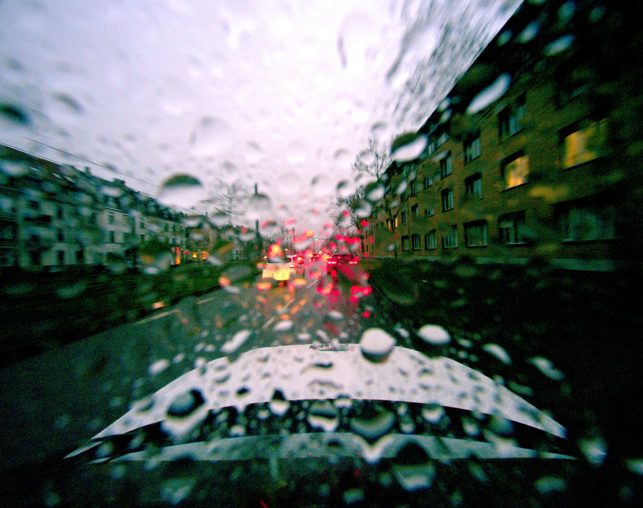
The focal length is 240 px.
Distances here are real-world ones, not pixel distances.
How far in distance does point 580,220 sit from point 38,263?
56.2 meters

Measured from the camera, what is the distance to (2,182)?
1161 inches

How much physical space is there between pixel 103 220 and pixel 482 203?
57313 mm

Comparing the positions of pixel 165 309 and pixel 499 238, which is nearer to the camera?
pixel 165 309

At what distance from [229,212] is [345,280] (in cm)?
1023

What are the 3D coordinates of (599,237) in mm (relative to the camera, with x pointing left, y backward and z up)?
(-12353, -10873, 700)

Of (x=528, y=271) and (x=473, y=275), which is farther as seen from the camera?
(x=528, y=271)

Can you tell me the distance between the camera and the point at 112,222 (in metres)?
45.0

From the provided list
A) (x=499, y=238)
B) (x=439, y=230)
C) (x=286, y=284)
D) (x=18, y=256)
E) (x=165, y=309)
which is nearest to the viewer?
(x=165, y=309)

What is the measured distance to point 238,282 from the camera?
540 inches

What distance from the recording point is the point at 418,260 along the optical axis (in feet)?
93.0

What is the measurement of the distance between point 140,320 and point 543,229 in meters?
18.0

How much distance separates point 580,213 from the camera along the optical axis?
1170 centimetres

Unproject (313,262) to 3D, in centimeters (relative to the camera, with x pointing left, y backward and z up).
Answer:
(66, -1314, -53)

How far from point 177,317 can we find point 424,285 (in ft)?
26.6

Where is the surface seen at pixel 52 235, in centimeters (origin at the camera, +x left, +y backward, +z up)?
(3925, -3456, 240)

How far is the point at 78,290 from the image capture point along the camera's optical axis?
12.3 m

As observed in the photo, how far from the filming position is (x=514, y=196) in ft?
48.5

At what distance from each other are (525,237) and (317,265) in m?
14.7

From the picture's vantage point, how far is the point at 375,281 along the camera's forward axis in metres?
11.5

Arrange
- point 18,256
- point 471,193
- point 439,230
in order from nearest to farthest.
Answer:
point 471,193 < point 439,230 < point 18,256

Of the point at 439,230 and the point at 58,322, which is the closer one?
the point at 58,322

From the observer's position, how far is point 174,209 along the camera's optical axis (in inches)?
751
